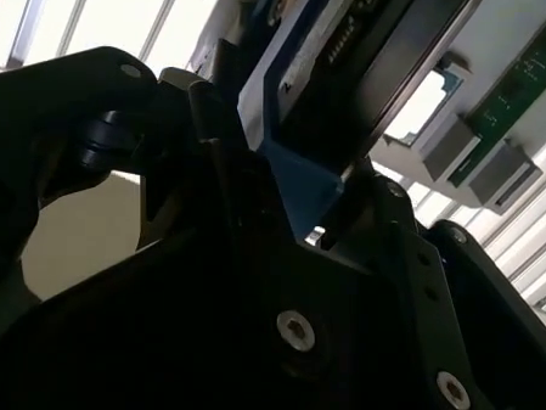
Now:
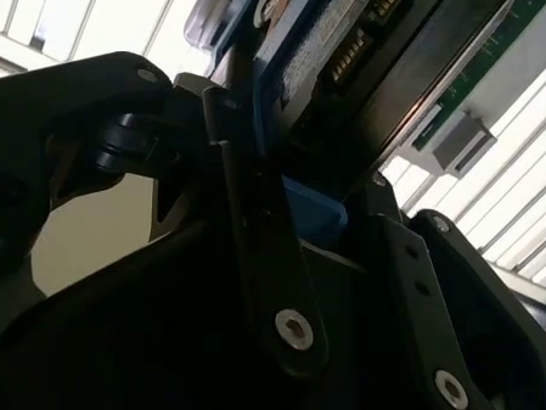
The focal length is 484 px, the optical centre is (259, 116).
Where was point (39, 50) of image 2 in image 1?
hidden
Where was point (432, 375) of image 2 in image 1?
on the gripper
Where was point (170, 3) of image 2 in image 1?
[167, 21]
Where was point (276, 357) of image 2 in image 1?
on the gripper
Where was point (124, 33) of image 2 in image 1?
hidden
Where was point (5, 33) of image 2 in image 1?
out of view
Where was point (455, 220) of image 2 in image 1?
hidden
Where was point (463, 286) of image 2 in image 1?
on the gripper
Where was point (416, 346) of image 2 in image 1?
on the gripper
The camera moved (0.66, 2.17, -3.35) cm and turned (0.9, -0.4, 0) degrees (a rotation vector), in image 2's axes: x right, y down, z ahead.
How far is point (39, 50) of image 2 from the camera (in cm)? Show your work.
Match in image 1: hidden, so can't triangulate
Estimated depth: about 30.0 cm
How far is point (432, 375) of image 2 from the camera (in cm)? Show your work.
Match in image 1: it moves with the camera, so can't triangulate
Estimated depth: about 6.8 cm
